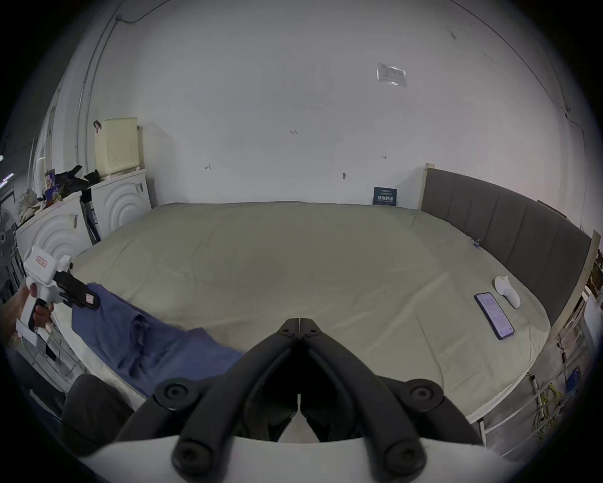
(1) Can you tell me whether point column 394, row 238 or point column 392, row 290 is closer to the camera? Tell me briefly.
Solution: Point column 392, row 290 is the nearer one.
(2) How much further away from here is point column 303, row 298 than point column 197, row 323? Report lengths in cm. Tell me briefly.
Solution: Around 8.3 cm, I think.
(3) Who is nearer to the camera, point column 206, row 291 or point column 208, row 117? Tell me briefly.
Solution: Point column 206, row 291 is closer to the camera.
(4) How far does the camera sit from point column 444, row 159? Report lengths in cm. Tell me briefly.
Solution: 95.9 cm, roughly.
(5) How far apart are point column 197, row 323 and point column 208, row 117 in real space, point to point? Report lengths in cm. Tell me briefly.
Solution: That's roughly 132.2 cm.
